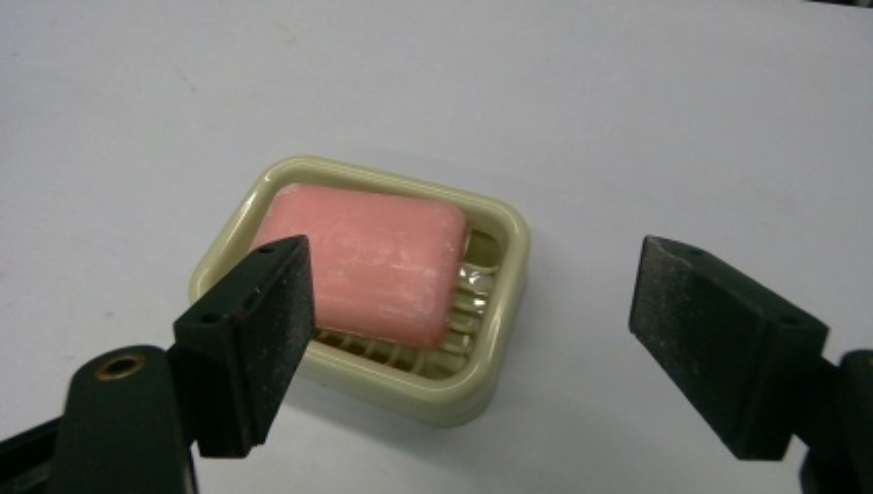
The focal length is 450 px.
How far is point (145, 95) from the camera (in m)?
0.288
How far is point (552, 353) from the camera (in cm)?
17.9
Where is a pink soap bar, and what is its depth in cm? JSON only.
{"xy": [386, 239], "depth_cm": 15.9}
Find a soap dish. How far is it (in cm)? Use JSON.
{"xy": [435, 385], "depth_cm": 14.5}
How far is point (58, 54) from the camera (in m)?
0.321
